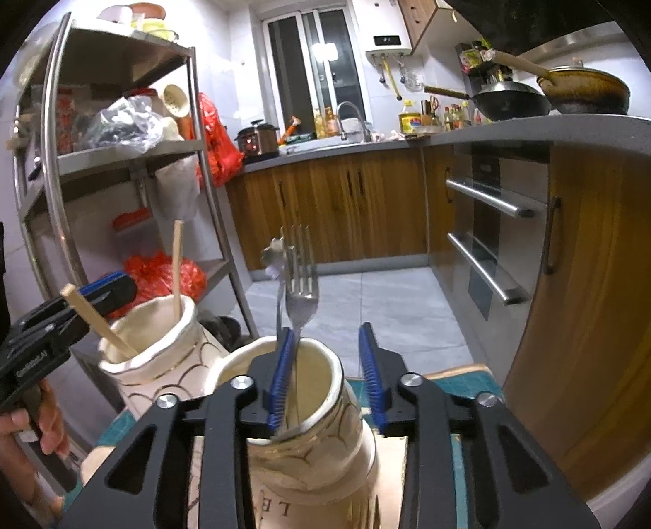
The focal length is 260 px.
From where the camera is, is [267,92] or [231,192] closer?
[231,192]

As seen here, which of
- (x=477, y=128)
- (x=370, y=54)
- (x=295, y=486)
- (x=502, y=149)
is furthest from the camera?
(x=370, y=54)

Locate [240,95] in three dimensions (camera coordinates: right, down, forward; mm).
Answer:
(-661, -1323, 1593)

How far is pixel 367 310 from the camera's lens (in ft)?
4.12

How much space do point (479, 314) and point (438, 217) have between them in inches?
23.31

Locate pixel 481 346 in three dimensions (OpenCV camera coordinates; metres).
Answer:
(0.531, 0.275, 0.723)

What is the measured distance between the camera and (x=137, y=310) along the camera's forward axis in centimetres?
15.4

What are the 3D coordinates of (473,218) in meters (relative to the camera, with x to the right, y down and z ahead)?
(0.484, -0.153, 0.726)

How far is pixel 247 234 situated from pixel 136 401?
62.63 inches

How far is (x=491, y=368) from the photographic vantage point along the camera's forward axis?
0.61 meters

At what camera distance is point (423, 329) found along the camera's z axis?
1.04 meters

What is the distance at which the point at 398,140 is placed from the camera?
1233 millimetres

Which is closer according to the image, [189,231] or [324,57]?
[189,231]

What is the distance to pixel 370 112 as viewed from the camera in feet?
5.54

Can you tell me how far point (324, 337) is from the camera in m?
1.13

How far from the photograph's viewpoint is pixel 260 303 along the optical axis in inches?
58.72

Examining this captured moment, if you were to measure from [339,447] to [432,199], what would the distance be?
4.417ft

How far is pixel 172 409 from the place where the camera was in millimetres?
60

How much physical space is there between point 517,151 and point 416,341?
2.696 feet

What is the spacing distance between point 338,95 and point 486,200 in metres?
1.75

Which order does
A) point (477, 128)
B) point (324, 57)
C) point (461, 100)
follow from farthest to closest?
point (324, 57) > point (461, 100) > point (477, 128)

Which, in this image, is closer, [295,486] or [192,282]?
[295,486]

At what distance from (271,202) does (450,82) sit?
1.49 metres
